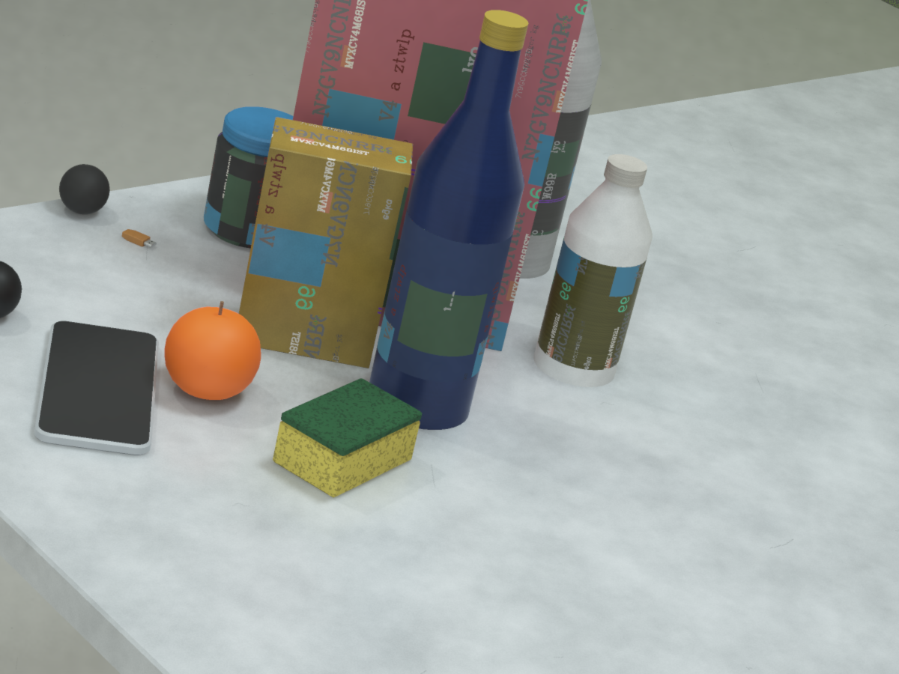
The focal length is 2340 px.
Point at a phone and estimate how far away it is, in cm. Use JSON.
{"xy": [98, 389], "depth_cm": 161.4}
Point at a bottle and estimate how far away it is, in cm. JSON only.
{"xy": [455, 241], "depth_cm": 160.5}
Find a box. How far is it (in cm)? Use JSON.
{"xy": [324, 240], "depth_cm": 168.8}
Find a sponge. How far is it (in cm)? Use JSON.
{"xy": [346, 436], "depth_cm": 156.4}
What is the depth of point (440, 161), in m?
1.60
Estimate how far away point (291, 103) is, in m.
4.00
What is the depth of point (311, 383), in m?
1.70
